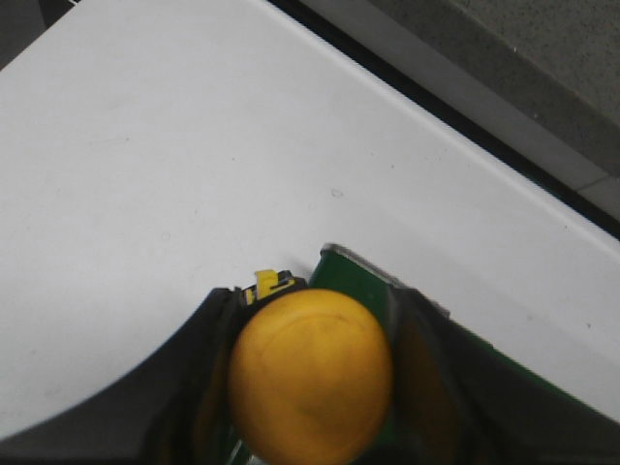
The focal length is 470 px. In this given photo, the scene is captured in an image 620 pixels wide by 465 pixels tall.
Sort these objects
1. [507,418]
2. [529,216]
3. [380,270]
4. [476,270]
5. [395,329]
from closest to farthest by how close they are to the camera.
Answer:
[507,418] → [395,329] → [380,270] → [476,270] → [529,216]

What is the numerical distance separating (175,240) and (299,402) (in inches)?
8.96

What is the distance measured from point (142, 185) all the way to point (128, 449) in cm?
27.3

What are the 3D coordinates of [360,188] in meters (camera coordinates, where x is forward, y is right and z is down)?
(0.361, 0.038, -0.017)

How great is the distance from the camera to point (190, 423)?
7.6 cm

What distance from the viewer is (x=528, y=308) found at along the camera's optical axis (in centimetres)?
37.2

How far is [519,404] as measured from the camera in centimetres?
7.1

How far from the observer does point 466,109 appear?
398mm

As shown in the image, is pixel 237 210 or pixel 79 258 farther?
pixel 237 210

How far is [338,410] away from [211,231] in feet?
0.758

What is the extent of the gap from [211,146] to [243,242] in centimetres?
7.3

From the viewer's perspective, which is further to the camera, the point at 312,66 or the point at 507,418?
the point at 312,66

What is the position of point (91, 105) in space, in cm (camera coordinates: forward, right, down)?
(32.0, -14.6, -7.1)

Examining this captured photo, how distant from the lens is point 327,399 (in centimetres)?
9.8

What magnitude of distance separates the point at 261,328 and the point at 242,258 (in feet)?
0.706

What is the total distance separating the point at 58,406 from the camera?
0.857 ft

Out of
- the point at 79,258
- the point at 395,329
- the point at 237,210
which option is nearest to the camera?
the point at 395,329

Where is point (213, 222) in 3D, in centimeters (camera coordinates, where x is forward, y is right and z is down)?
(31.8, -6.5, 0.8)

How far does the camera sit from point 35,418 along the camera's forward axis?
0.256 m

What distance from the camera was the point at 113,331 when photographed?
0.281 metres

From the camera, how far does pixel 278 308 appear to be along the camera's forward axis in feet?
0.351

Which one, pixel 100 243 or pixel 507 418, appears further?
pixel 100 243

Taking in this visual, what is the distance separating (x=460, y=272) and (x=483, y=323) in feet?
0.131
